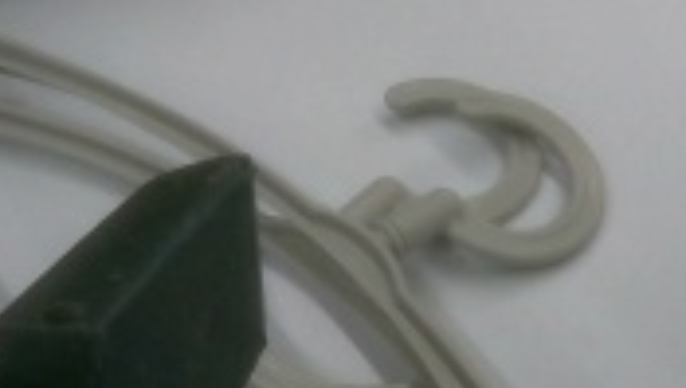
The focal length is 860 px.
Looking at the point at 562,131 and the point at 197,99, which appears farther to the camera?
the point at 197,99

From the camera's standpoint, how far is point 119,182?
0.950 ft

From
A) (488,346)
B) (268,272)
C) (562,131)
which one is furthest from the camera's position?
(562,131)

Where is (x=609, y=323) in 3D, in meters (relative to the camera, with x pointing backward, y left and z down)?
(-0.239, -0.077, 0.038)

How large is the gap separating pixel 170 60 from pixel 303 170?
0.078m

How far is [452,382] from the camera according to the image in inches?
8.74

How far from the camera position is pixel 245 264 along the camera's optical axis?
9.8cm

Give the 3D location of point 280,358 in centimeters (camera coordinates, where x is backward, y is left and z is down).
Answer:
(-23.7, 1.5, 4.4)

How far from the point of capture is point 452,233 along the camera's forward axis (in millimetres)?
260

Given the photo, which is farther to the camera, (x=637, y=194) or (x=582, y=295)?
(x=637, y=194)

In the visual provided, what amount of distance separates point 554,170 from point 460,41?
0.074m

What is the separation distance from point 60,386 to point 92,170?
0.233 metres

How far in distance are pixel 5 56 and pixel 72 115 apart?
0.030m

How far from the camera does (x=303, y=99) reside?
1.020 ft

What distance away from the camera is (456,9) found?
341mm

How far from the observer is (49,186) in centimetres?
29.1

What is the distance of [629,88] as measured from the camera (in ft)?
0.995

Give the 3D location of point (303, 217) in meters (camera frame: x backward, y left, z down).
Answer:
(-0.258, 0.010, 0.007)

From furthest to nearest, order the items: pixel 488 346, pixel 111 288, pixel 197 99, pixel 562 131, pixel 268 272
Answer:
pixel 197 99, pixel 562 131, pixel 268 272, pixel 488 346, pixel 111 288

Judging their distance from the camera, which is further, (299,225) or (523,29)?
(523,29)

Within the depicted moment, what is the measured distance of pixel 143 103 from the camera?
296 mm

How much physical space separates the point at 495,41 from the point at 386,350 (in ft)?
0.472
